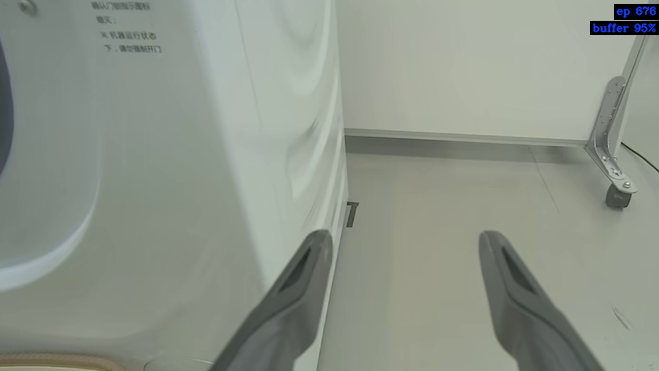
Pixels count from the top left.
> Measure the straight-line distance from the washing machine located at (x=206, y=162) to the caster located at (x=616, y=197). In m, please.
~0.782 m
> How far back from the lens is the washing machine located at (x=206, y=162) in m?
~0.229 m
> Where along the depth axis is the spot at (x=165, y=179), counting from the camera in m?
~0.240 m
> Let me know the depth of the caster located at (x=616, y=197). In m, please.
~0.676 m
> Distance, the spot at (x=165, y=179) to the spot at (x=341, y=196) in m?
~0.426 m
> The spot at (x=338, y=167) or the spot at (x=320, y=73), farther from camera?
the spot at (x=338, y=167)
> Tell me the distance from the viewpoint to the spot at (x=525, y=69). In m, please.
~0.714 m
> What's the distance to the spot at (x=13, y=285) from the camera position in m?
~0.323 m
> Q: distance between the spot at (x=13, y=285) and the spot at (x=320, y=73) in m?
~0.337 m
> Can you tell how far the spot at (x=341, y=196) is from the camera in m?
~0.649 m
